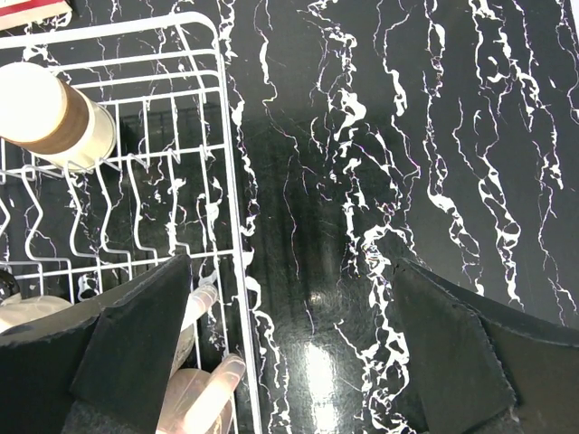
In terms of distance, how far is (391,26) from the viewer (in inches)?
15.45

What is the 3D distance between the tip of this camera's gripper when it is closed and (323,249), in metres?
0.227

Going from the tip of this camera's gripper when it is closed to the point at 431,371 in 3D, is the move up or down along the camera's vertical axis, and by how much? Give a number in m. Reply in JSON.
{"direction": "down", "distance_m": 0.027}

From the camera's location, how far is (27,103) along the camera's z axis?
278 mm

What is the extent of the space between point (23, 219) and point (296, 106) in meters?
0.321

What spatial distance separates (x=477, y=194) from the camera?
1.233 ft

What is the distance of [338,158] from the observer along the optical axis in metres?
0.381

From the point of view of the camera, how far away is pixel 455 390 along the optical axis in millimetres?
92

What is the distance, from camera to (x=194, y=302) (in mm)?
265

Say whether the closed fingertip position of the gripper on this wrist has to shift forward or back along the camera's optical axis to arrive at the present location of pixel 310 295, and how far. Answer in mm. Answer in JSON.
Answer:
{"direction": "forward", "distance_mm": 221}

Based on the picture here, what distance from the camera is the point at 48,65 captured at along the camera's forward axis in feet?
1.295

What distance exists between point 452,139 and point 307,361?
282 mm

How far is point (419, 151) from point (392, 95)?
0.069 m

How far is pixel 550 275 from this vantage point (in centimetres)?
36.8

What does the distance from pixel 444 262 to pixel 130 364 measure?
1.121 feet

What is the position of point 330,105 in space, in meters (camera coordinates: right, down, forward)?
(0.041, -0.126, 0.386)

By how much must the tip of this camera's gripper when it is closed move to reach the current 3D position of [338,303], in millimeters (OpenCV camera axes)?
(49, 67, 220)

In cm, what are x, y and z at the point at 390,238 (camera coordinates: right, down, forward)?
(10.3, 1.8, 37.4)

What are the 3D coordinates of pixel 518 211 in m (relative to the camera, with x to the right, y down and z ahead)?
(0.240, -0.010, 0.374)

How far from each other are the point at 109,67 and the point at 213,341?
1.061 ft

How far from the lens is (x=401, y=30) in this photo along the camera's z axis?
392 millimetres

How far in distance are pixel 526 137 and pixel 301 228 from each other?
0.263 meters
